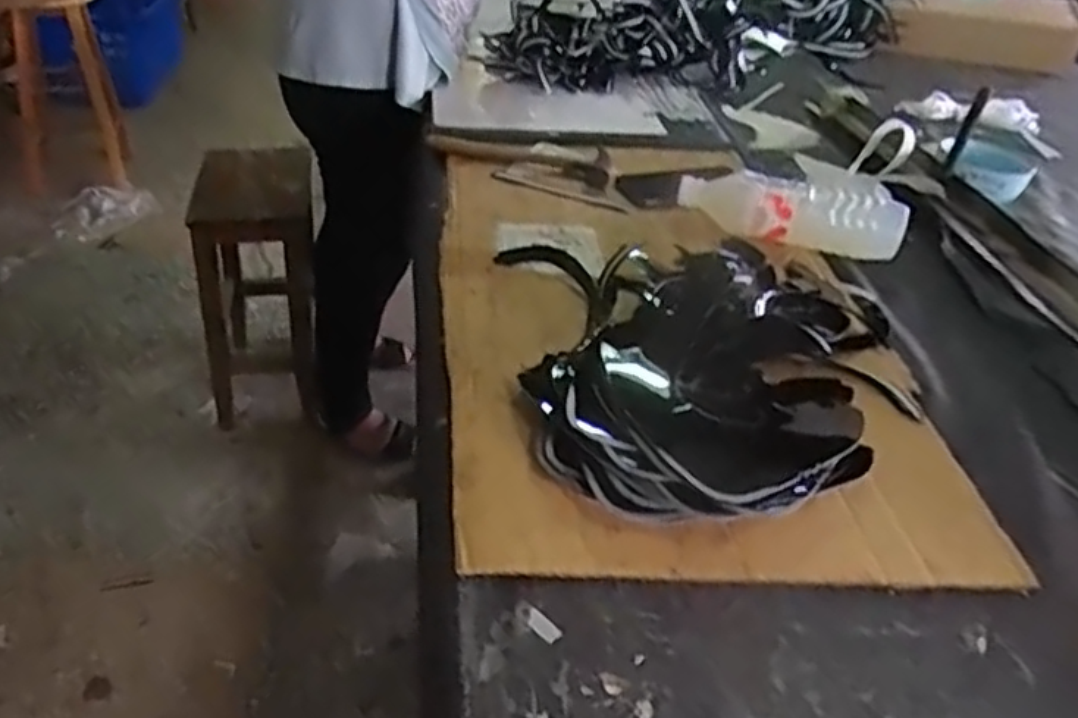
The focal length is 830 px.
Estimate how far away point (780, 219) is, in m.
0.874
